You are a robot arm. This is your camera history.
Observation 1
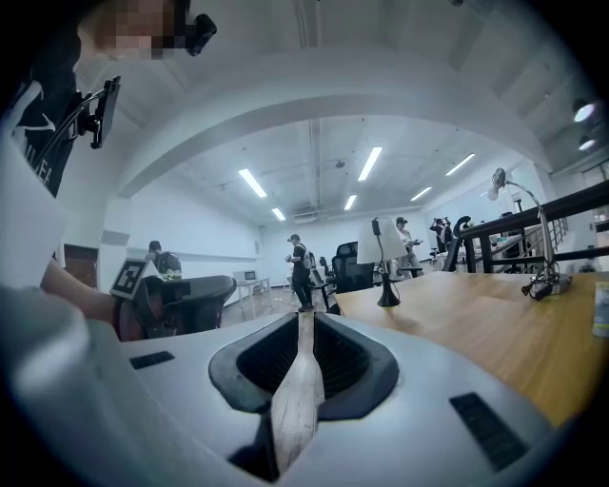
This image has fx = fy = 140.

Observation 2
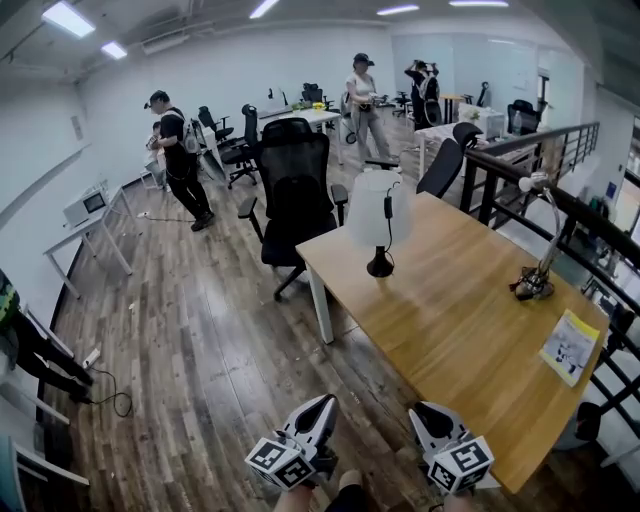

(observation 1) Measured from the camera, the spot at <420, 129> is 7.9 feet away.
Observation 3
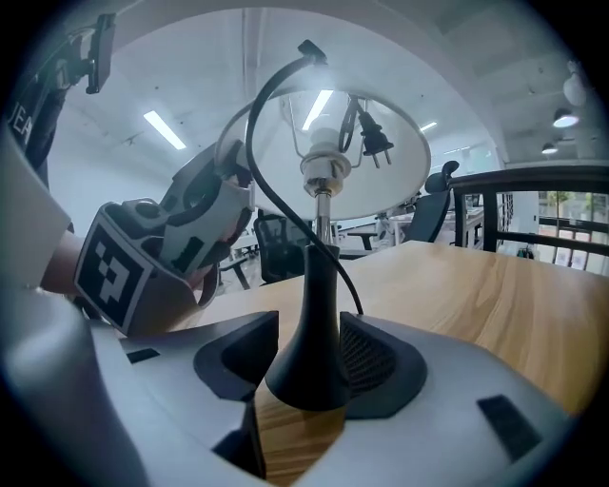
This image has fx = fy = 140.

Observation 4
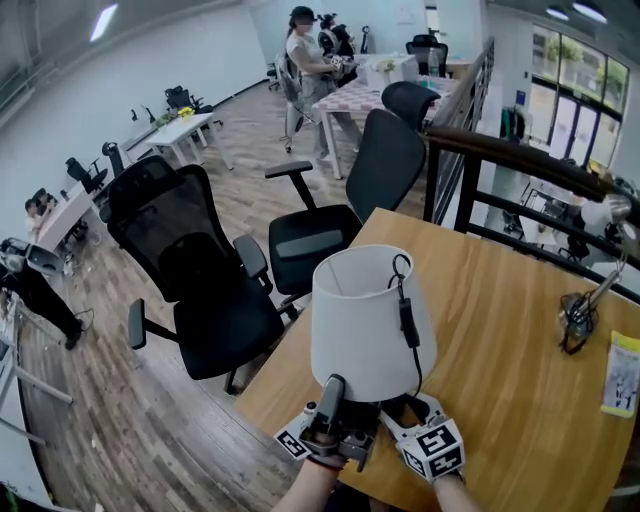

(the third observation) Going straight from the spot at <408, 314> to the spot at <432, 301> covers 0.2 feet.
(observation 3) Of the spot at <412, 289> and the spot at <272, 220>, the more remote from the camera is the spot at <272, 220>.
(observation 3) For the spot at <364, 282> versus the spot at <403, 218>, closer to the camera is the spot at <364, 282>.
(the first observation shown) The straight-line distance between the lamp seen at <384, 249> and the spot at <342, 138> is 11.2 feet.
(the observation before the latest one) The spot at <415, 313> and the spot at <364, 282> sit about 0.5 feet from each other.
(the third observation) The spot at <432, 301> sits 0.7 feet from the camera.
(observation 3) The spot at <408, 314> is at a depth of 0.6 feet.
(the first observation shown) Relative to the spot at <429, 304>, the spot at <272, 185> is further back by 12.5 feet.
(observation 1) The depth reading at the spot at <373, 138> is 9.4 feet.
